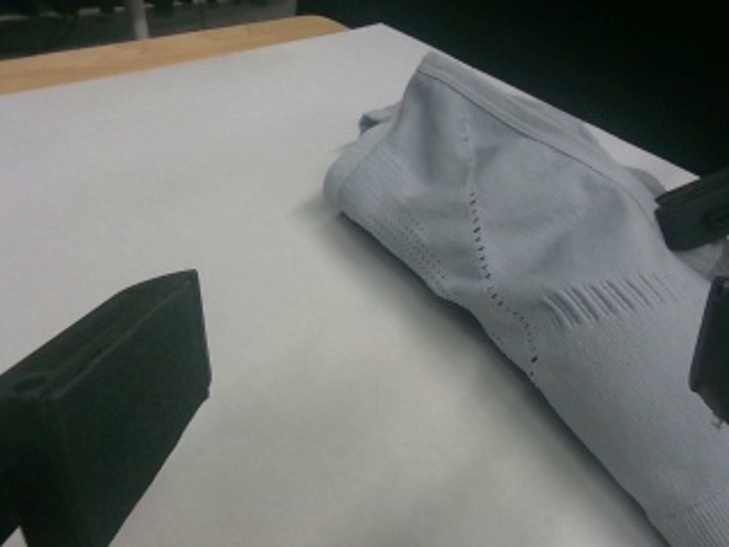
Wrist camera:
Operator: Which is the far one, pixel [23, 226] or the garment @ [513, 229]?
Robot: Pixel [23, 226]
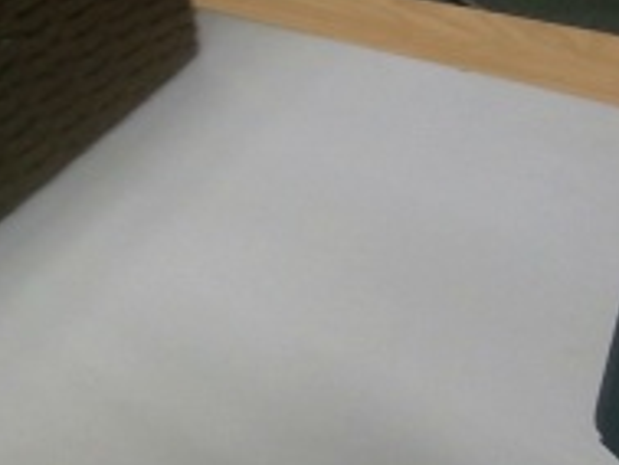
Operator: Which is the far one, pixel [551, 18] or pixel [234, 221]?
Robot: Pixel [551, 18]
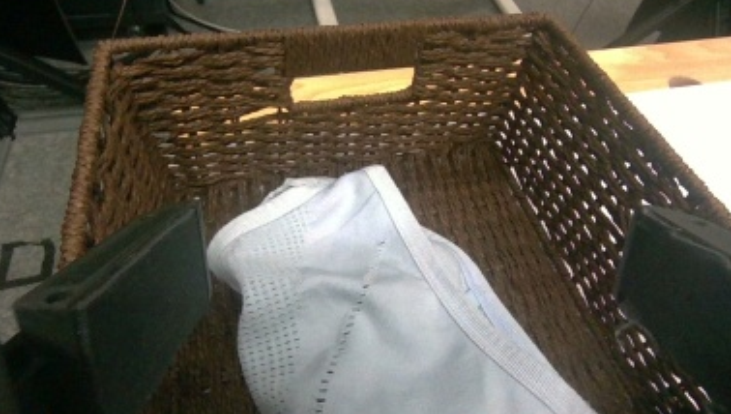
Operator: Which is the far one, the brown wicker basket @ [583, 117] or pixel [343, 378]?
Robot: The brown wicker basket @ [583, 117]
